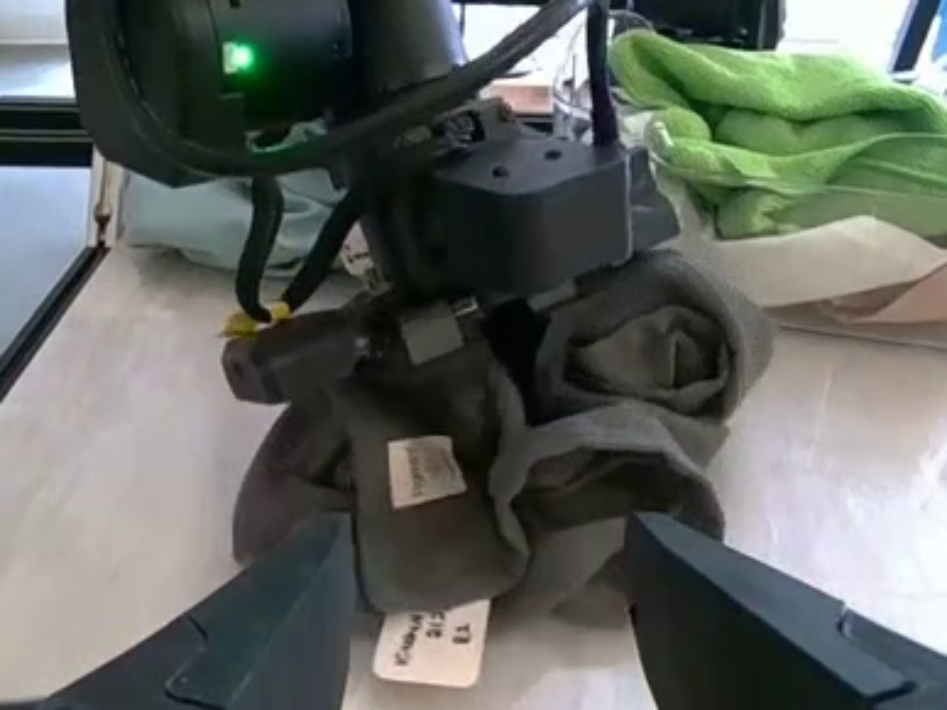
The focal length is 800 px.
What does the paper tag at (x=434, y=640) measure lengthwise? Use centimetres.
3.4 cm end to end.
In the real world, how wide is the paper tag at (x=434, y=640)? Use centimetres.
Around 2.3 cm, I'd say.
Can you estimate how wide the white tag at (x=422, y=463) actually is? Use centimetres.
I'd say 2.2 cm.
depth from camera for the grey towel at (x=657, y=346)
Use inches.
The depth is 11.4 in.
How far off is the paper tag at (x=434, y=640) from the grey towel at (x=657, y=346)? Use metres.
My estimate is 0.131 m.
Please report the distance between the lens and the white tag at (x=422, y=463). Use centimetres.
The white tag at (x=422, y=463) sits about 26.9 cm away.
